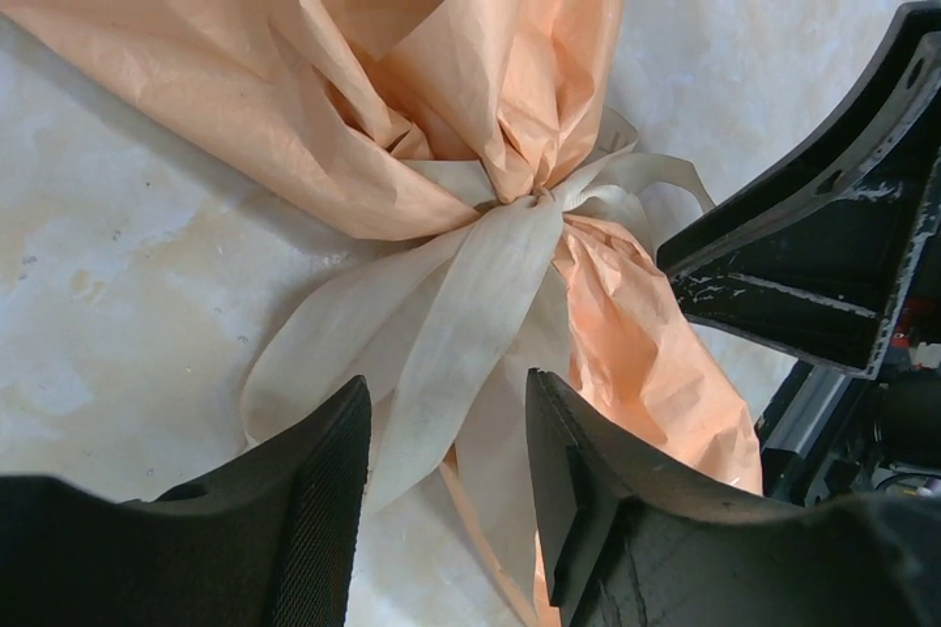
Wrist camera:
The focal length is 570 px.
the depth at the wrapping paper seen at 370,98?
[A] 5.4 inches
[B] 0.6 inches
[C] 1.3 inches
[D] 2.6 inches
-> [A]
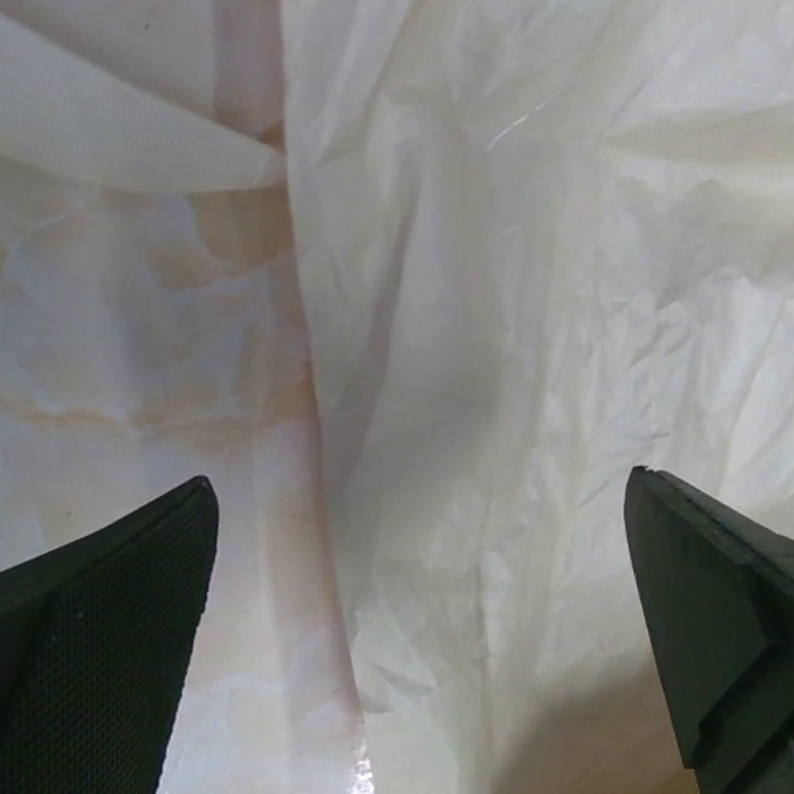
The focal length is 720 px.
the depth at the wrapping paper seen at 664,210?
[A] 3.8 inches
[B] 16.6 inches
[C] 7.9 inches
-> [C]
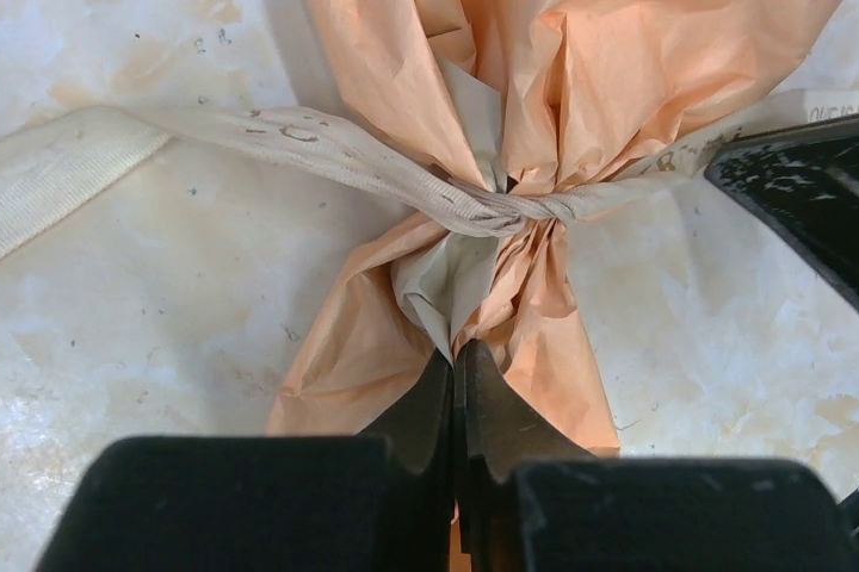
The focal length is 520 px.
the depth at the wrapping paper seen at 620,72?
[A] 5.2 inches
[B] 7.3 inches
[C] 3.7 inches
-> [A]
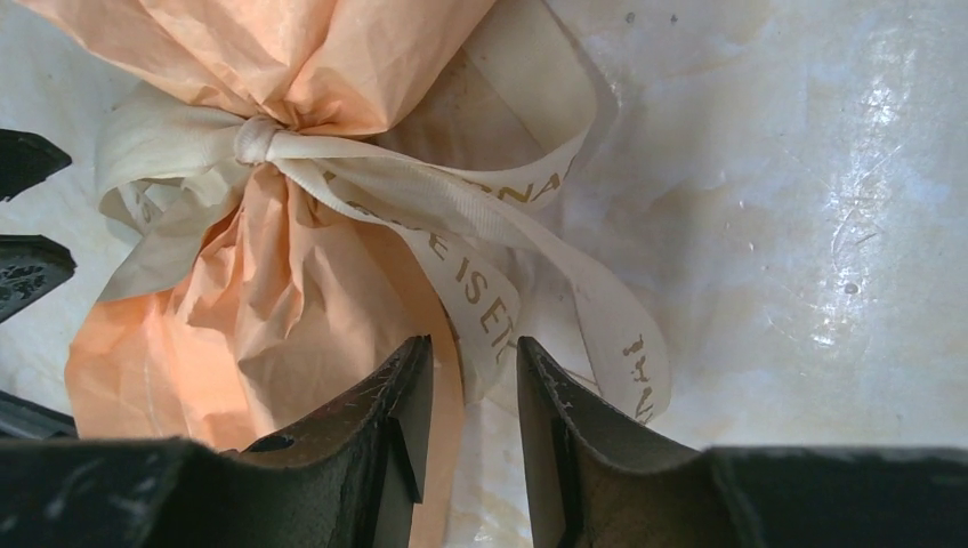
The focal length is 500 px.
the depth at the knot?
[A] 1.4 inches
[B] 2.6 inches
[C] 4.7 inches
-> [C]
